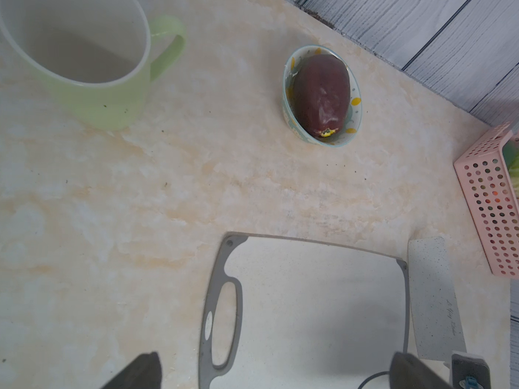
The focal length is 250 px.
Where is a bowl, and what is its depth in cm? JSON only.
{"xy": [307, 51], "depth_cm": 30.4}
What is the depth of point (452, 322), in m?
0.37
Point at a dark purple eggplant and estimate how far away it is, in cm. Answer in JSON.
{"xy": [322, 86], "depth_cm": 28.5}
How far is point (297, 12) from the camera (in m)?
0.36
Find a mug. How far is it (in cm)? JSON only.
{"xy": [51, 29], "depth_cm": 18.3}
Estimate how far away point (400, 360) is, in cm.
8.9
